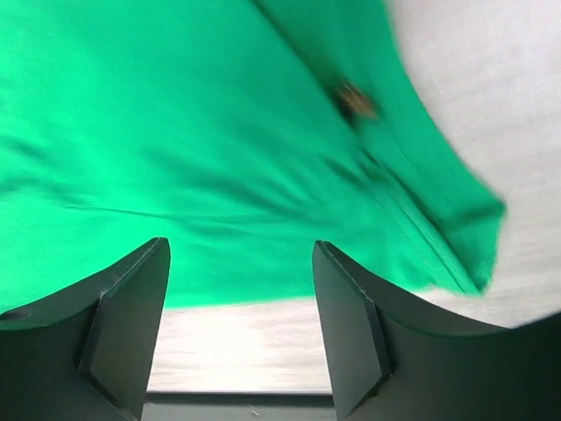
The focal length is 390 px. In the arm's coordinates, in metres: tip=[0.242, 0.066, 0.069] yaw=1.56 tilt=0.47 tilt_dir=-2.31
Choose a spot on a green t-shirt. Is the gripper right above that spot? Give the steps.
Green t-shirt: at (118, 104)
Where the gripper would land: (280, 177)
Error right in the image ≈ -0.090 m
Error up in the image ≈ 0.027 m
Image right, in the arm's axes = (cos(yaw), sin(yaw)) = (cos(1.56), sin(1.56)) = (0.011, 1.000)
Image up, in the arm's axes = (-sin(yaw), cos(yaw)) = (-1.000, 0.011)
Move = error right · image right + error up · image up = -0.090 · (0.011, 1.000) + 0.027 · (-1.000, 0.011) = (-0.028, -0.090) m
Target = tip + move = (0.242, 0.066) + (-0.028, -0.090) = (0.214, -0.024) m
Length of the move = √((-0.028)² + (-0.090)²) = 0.094 m
Lined up (within 0.02 m)? 0.094 ≥ 0.02, so no
